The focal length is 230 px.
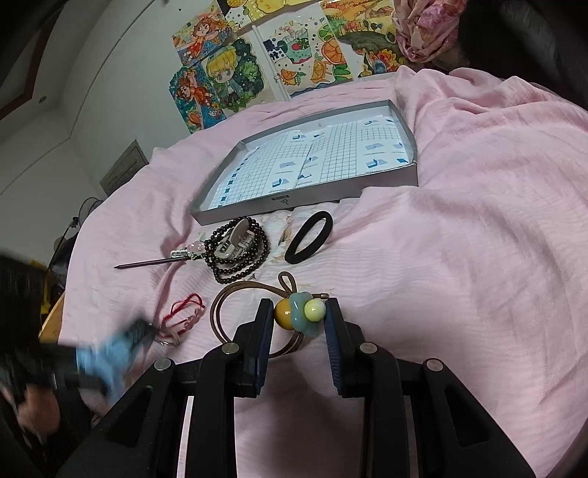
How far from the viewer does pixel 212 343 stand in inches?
6.49

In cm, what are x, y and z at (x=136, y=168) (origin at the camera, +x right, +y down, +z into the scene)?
(-114.5, -57.5, 125.5)

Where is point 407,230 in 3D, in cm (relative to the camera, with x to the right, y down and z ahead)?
(9.1, -1.4, 16.8)

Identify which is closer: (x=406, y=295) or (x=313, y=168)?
(x=406, y=295)

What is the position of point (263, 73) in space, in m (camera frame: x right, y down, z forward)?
(-0.130, -0.704, 0.708)

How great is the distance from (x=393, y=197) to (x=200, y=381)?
0.649 feet

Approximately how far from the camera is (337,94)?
0.421 meters

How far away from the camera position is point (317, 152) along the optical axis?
1.164 feet

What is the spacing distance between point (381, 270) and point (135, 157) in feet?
5.568

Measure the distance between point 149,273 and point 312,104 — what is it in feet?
1.497

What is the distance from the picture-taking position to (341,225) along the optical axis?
0.664 feet

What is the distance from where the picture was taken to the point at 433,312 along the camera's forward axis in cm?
10.9

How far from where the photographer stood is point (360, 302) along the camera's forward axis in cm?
12.7

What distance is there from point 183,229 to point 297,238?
23.5 centimetres

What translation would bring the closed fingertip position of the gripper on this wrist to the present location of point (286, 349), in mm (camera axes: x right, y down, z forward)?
(-7, 26, 1)

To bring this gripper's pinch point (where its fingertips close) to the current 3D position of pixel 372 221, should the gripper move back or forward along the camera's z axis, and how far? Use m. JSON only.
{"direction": "forward", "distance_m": 0.063}

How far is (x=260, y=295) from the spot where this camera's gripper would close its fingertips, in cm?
5.8

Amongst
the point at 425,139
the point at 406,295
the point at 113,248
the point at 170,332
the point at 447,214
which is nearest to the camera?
the point at 406,295

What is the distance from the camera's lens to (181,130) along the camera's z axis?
978mm

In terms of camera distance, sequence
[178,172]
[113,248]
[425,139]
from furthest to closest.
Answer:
[178,172] → [113,248] → [425,139]

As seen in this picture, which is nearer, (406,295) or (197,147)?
(406,295)

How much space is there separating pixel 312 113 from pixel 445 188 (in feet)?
1.187

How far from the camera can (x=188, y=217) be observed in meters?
0.372

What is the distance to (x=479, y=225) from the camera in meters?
0.121

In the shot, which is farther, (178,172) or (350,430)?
(178,172)

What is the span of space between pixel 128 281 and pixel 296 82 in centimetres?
86.1

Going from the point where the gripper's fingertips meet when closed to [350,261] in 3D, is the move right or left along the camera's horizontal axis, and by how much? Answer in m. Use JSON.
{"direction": "right", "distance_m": 0.040}
